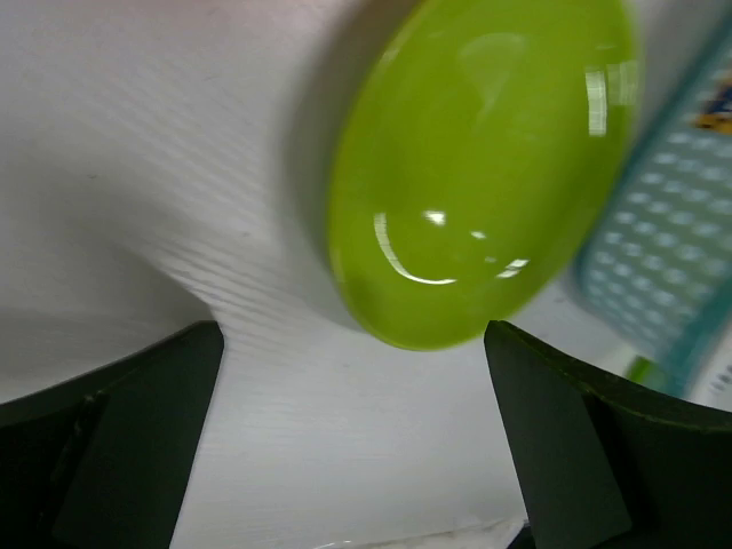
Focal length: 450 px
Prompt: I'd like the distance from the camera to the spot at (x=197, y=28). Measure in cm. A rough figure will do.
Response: 10 centimeters, roughly.

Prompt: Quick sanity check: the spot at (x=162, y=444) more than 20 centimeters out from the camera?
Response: No.

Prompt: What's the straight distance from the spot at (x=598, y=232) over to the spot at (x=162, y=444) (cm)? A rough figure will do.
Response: My estimate is 22 centimeters.

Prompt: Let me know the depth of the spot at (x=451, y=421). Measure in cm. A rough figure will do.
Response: Roughly 28 centimeters.

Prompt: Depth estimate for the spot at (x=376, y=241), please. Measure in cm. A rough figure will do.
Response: Roughly 16 centimeters.

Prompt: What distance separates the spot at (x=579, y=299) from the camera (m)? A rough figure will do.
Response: 0.29 meters or so.

